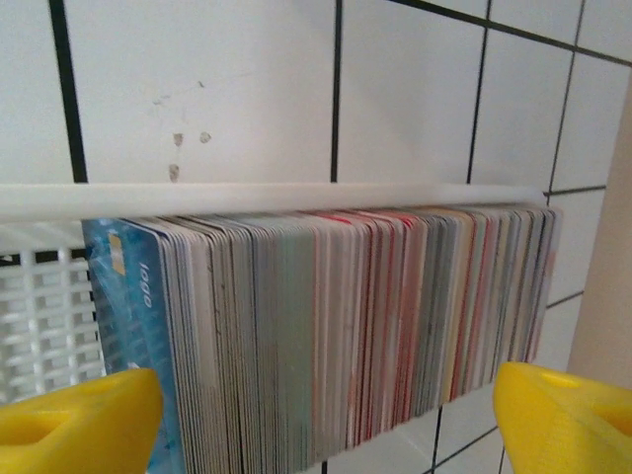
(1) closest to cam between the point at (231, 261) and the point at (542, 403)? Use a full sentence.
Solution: Comparing the point at (231, 261) with the point at (542, 403), the nearer to the camera is the point at (542, 403).
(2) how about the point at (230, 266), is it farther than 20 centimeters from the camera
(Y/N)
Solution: N
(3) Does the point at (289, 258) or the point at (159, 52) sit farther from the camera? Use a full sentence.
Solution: Comparing the point at (289, 258) with the point at (159, 52), the object at greater depth is the point at (159, 52).
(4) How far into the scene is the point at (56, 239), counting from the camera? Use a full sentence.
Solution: Looking through the camera, the point at (56, 239) is about 12.2 centimeters away.
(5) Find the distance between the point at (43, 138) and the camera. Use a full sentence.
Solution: From where the picture was taken, the point at (43, 138) is about 11.6 centimeters away.
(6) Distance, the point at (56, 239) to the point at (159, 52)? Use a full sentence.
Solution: Measured in 3D, the distance from the point at (56, 239) to the point at (159, 52) is 6.9 centimeters.
